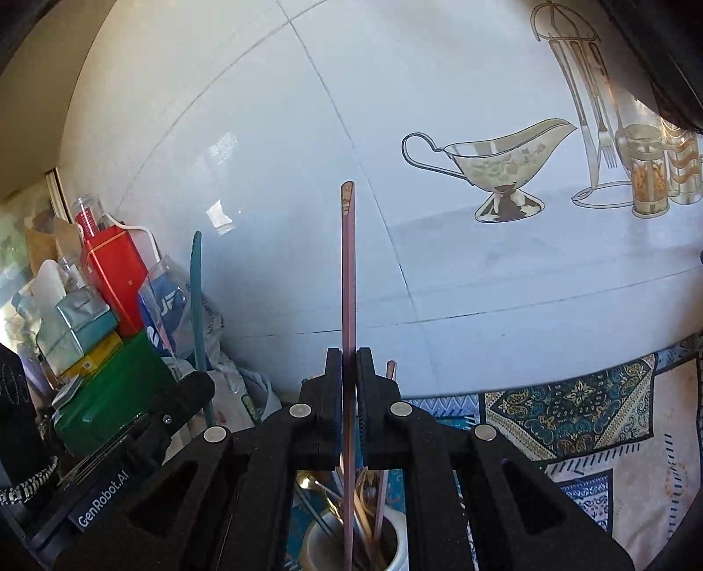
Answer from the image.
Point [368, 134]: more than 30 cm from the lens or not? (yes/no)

no

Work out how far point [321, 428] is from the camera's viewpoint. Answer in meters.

0.075

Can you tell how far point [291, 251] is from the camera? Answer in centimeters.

26.0

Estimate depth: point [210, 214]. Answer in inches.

10.7

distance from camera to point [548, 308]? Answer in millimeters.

190

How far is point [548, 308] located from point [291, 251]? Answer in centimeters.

24.9

